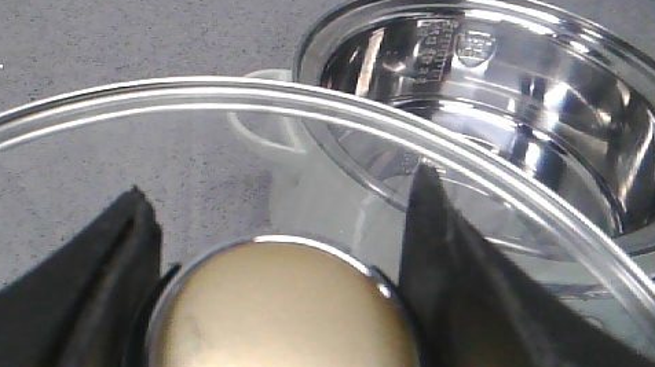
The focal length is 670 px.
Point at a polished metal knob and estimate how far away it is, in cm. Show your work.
Position in the image: (284, 344)
Edges: (147, 344), (416, 344)
Span in the image = 416 − 147 = 269 px
Actual span ≈ 3.9 cm
Depth = focal length × actual span / span in the image = 670 × 3.9 / 269 = 9.7 cm
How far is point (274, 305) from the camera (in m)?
0.100
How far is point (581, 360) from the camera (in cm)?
7.4
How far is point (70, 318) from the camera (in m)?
0.081
